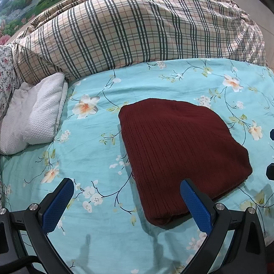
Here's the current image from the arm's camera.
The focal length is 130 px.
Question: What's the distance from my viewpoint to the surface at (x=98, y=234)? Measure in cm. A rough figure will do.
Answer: 20 centimeters, roughly.

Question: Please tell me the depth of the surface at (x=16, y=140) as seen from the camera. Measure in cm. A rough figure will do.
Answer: Approximately 33 centimeters.

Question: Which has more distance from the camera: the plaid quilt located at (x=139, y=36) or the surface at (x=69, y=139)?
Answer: the plaid quilt located at (x=139, y=36)

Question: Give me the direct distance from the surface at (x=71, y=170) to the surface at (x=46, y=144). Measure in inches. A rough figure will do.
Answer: About 7 inches, straight-line.

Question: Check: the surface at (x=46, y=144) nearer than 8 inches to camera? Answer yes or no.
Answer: no

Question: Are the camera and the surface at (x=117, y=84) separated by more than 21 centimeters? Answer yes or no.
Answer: yes

